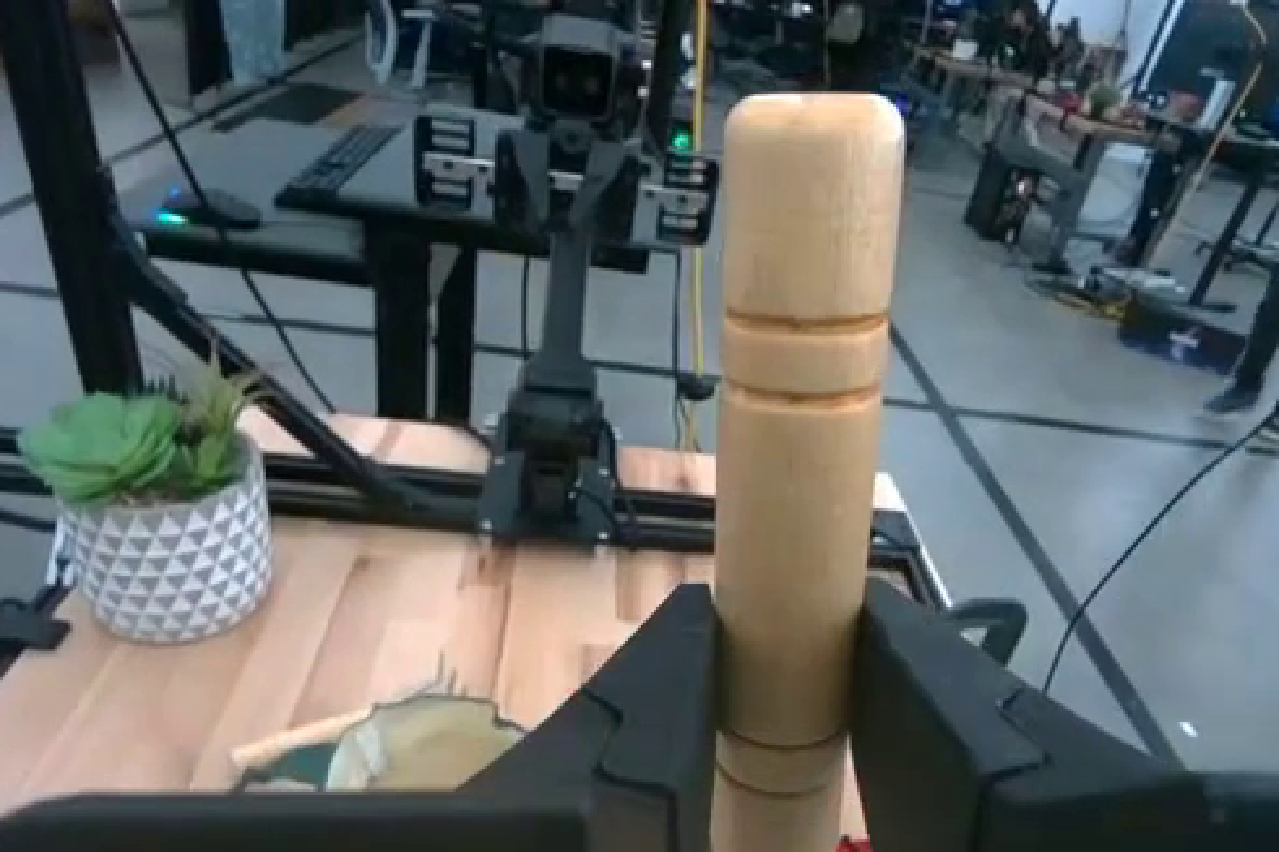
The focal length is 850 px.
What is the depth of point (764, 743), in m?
0.095
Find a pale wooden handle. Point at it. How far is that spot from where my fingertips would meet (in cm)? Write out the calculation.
Where the fingertips would meet: at (779, 619), depth ≈ 10.9 cm
Pale wooden handle: at (816, 144), depth ≈ 7.5 cm
Ahead = object depth − fingertip depth = 7.5 − 10.9 = -3.4 cm
Right of the fingertips ≈ 0.0 cm
Down from the fingertips ≈ -4.8 cm
Straight-line distance = √(ahead² + right² + down²) = √((-3.4)² + 0.0² + (-4.8)²) = 5.9 cm
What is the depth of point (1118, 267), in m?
4.770
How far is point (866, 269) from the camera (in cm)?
8.0
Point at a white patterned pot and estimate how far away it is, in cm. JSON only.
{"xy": [173, 561], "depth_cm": 58.4}
